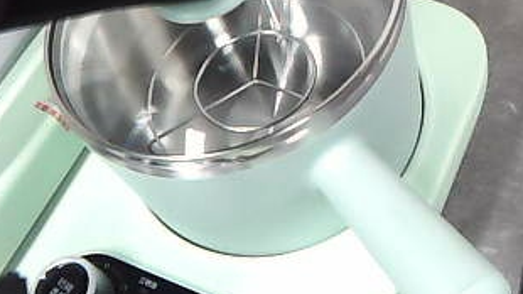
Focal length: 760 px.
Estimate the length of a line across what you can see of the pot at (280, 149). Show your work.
Physical size ≈ 12.7 cm
Edge pixels: (128, 180), (418, 86)
Size in pixels = √((418 − 128)² + (180 − 86)²) = 305 px
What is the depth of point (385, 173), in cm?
28.0
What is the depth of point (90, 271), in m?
0.341
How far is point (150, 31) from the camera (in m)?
0.344
